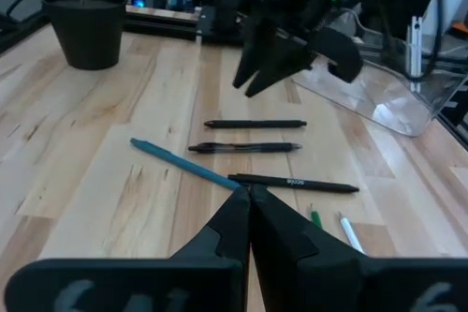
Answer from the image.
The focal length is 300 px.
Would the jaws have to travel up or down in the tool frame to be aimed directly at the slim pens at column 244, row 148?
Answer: Down.
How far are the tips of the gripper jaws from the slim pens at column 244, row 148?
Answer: 261 millimeters.
